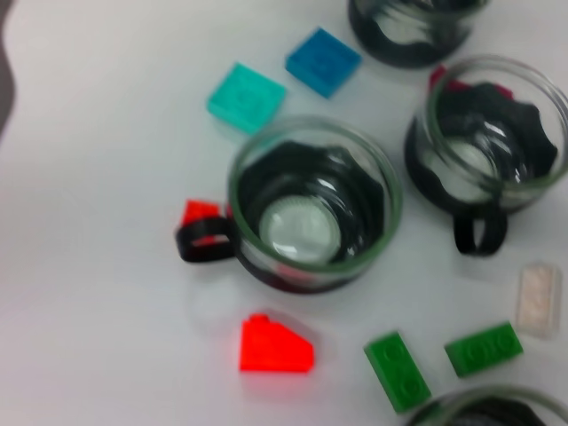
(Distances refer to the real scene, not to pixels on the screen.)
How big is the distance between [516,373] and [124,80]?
0.822ft

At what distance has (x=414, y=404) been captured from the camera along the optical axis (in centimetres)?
23.8

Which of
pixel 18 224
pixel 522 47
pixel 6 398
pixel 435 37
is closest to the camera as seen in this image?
pixel 6 398

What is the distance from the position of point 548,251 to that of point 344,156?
12.3 centimetres

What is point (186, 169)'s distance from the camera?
0.914 ft

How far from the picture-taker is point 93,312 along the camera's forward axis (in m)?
0.242

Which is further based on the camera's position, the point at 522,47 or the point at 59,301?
the point at 522,47

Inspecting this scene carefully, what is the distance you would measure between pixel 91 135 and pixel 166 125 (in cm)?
3.8

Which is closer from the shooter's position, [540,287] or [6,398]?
[6,398]

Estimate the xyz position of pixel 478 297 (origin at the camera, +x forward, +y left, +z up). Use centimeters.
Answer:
(27.0, -9.4, -4.1)

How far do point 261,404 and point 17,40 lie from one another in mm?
235

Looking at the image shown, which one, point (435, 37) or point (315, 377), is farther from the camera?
point (435, 37)

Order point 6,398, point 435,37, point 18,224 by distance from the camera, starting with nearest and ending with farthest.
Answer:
point 6,398
point 18,224
point 435,37

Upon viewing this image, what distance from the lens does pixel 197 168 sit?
0.280 metres

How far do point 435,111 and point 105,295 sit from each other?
17.7 cm

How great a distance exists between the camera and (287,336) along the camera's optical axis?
0.239m

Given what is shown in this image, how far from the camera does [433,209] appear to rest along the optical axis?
0.943 ft

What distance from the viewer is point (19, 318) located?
0.779 ft

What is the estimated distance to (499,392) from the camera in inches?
8.98

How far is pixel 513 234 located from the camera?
0.288 metres

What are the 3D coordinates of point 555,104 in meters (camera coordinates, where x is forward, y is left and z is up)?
(0.276, -0.135, 0.056)

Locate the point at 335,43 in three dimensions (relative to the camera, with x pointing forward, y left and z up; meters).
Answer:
(0.316, -0.027, 0.100)

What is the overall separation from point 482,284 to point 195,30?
215 millimetres
